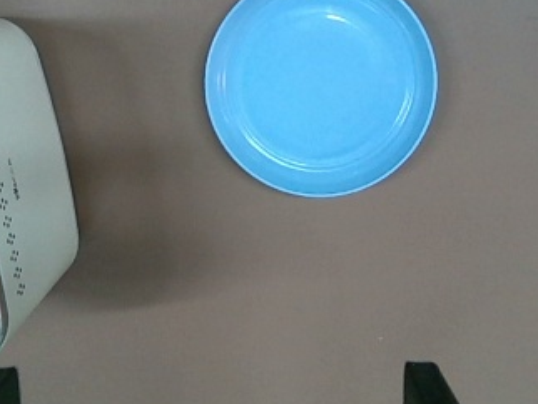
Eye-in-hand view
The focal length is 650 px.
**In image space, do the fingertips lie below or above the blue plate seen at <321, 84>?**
Below.

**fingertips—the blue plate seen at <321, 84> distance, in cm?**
About 42.8 cm.

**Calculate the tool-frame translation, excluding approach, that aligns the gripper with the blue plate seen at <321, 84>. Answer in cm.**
Right by 6.6 cm and up by 6.8 cm.

